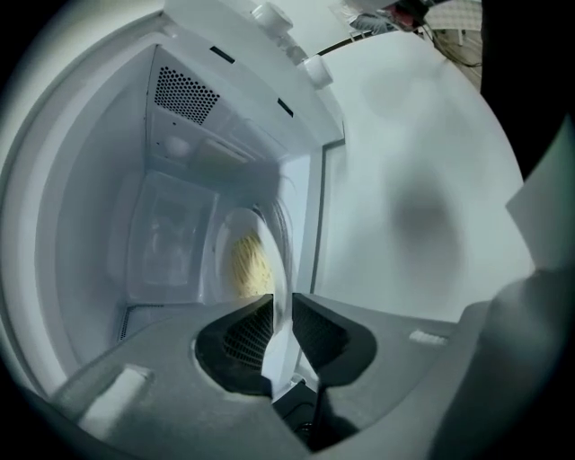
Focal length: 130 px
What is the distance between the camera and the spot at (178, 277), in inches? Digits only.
9.7

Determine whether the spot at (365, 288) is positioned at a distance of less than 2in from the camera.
No

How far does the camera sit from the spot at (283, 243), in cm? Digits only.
14.6

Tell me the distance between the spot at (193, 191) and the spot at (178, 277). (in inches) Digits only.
7.7

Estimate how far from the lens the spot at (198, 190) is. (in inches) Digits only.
10.6

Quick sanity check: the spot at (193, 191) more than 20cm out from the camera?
Yes

